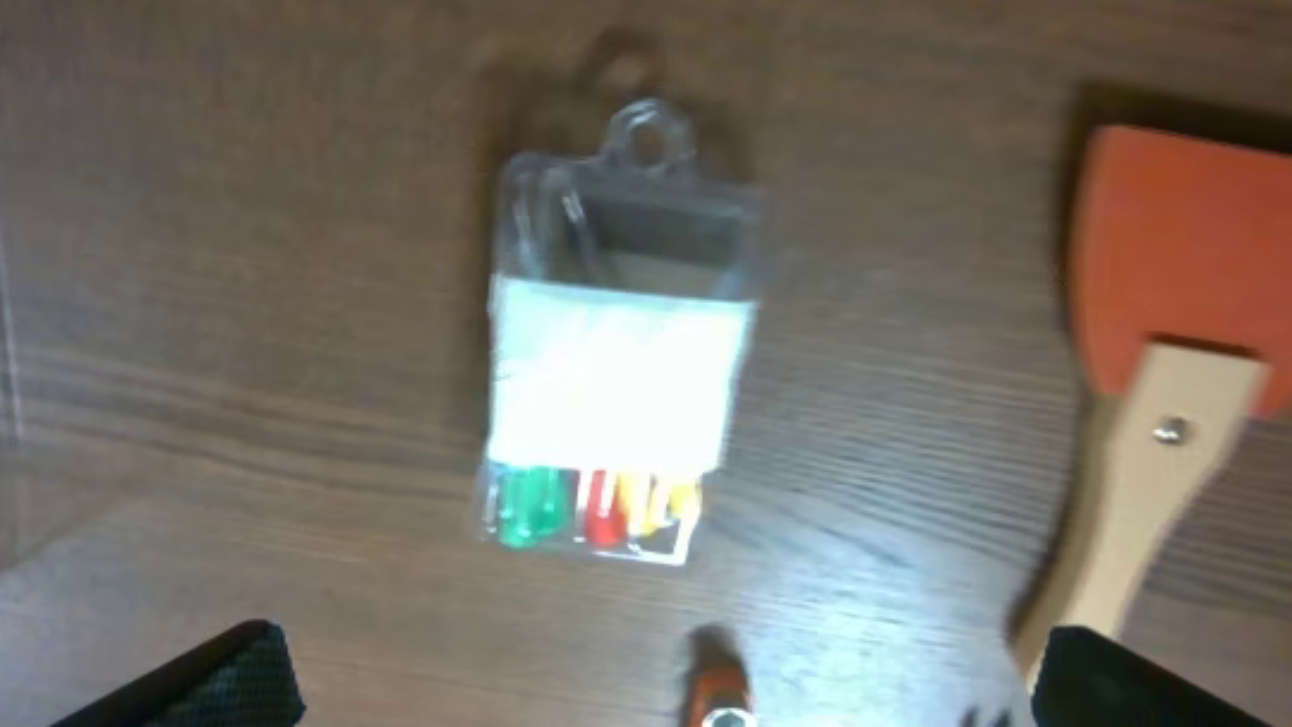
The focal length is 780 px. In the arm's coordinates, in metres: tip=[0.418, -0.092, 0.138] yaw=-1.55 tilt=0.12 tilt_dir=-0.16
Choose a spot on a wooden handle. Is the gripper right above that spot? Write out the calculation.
Wooden handle: pixel (1161, 435)
Where the gripper would land: (649, 381)
Gap right in the picture: about 0.149 m
Gap up in the picture: about -0.022 m
Picture right, in the arm's axes = (cos(yaw), sin(yaw)) = (cos(-1.55), sin(-1.55)) = (0.021, -1.000)
Picture up, in the arm's axes = (-sin(yaw), cos(yaw)) = (1.000, 0.021)
Move = gap right * picture right + gap up * picture up = 0.149 * (0.021, -1.000) + (-0.022) * (1.000, 0.021) = (-0.019, -0.149) m
New position = tip + move = (0.418, -0.092) + (-0.019, -0.149) = (0.399, -0.241) m
Length of the move = sqrt((-0.019)^2 + (-0.149)^2) = 0.150 m
Lined up (within 0.02 m)? 0.150 >= 0.02, so no
